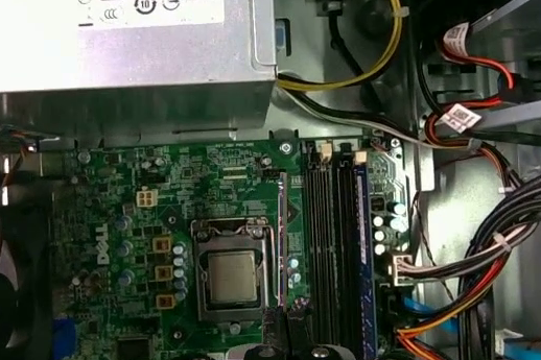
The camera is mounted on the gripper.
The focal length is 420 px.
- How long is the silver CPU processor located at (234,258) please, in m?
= 0.068
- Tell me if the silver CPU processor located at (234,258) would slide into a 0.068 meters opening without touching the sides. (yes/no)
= yes
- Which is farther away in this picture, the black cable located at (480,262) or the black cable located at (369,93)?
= black cable located at (369,93)
